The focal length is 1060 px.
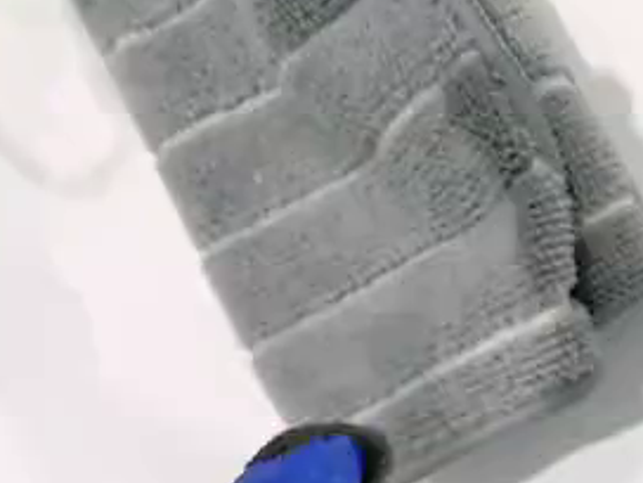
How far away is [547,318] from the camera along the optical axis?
6.52 inches

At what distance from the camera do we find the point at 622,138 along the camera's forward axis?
18.1cm

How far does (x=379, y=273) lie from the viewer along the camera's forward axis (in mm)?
177

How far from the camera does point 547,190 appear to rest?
166 millimetres

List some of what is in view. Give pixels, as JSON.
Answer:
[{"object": "towel", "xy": [353, 176]}]

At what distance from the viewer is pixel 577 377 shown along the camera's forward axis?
165 mm

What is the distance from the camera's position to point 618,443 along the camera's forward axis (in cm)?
18.2
